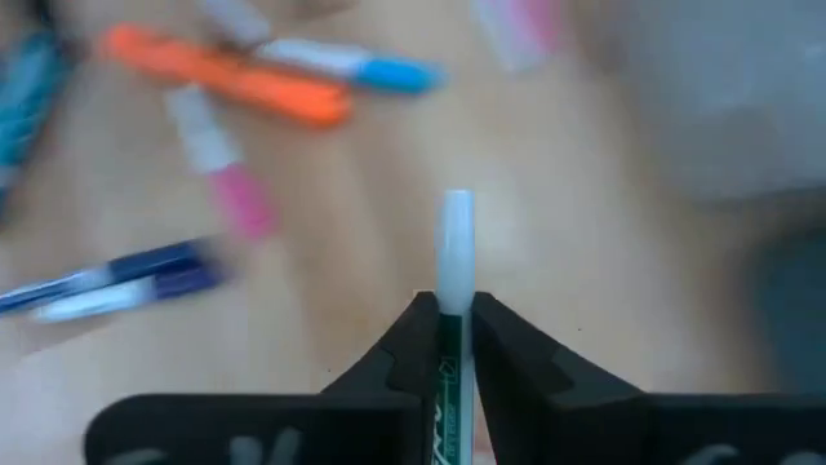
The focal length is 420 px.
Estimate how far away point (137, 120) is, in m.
0.207
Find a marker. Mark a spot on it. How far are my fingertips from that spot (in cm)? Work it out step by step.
Where the fingertips would meet: at (455, 307), depth ≈ 10.9 cm
Marker: at (164, 286), depth ≈ 19.0 cm
Ahead = object depth - fingertip depth = 19.0 - 10.9 = 8.1 cm
Right of the fingertips ≈ -12.5 cm
Down from the fingertips ≈ 0.5 cm
Distance = √(ahead² + right² + down²) = √(8.1² + (-12.5)² + 0.5²) = 14.9 cm
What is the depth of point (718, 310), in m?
0.196
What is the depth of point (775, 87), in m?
0.207
